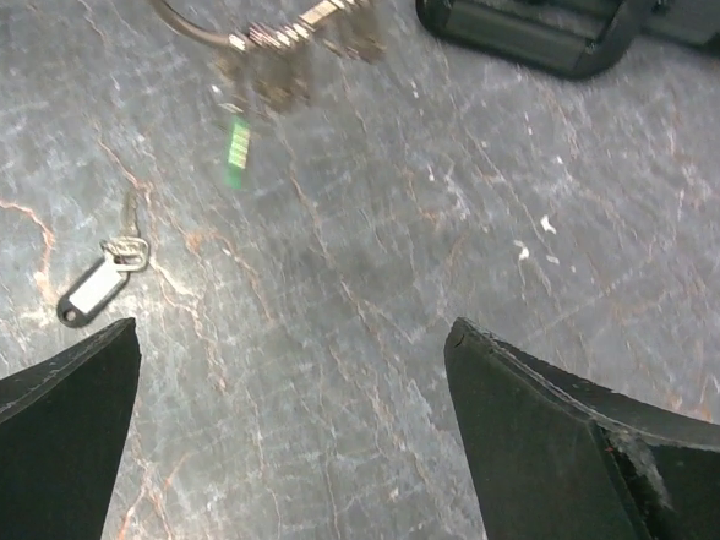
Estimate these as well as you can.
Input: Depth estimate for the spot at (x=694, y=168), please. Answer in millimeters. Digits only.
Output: 363
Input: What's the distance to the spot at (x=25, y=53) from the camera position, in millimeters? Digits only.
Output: 329
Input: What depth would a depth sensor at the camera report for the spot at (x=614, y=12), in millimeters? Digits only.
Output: 342
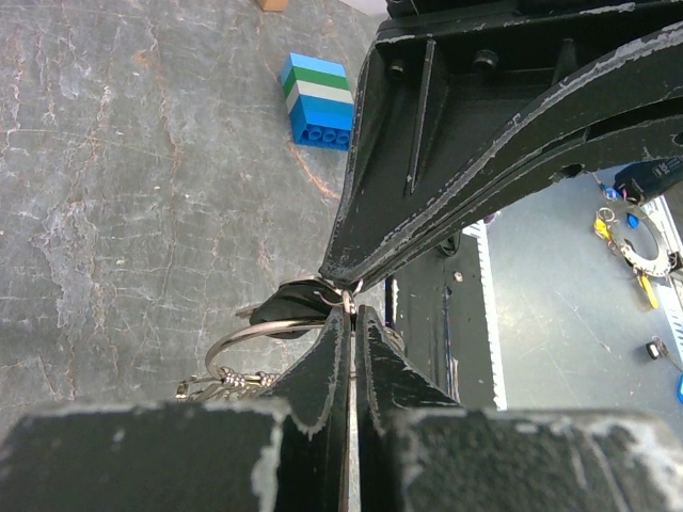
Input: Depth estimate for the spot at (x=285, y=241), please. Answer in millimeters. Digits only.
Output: 414
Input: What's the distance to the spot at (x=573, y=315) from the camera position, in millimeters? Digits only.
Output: 547
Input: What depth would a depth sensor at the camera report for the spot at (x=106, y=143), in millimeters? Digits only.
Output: 380
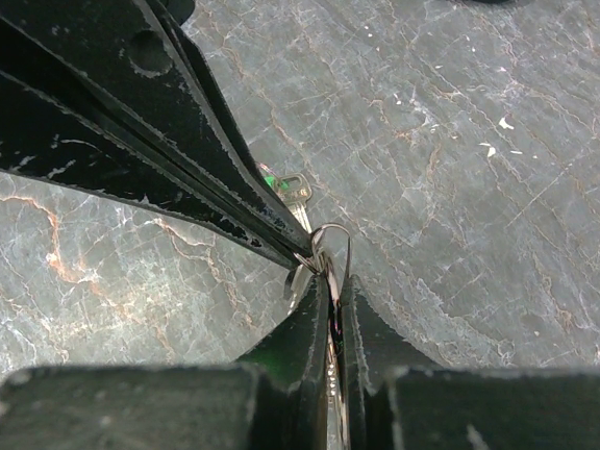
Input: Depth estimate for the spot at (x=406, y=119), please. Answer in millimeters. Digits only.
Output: 307
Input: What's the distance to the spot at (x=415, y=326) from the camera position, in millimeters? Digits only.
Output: 261
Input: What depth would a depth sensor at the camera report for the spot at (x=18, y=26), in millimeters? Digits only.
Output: 74
